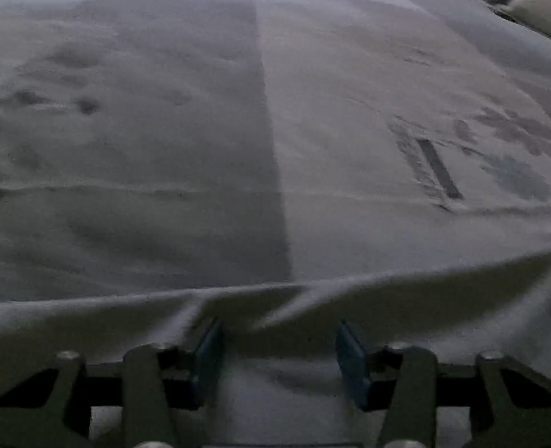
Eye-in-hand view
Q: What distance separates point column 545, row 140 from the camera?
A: Around 37.8cm
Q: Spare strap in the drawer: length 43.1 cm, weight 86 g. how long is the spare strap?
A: The spare strap is 43.1 cm long.
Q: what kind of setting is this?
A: It looks like the top of a bed in a dimly lit room.
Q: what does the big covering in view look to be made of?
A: Soft woven cloth
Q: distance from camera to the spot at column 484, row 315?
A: Around 19.1cm
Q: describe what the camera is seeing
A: A dim view of a spread-out grey and beige cloth with a faint printed pattern, with dark gripper parts along the bottom edge.
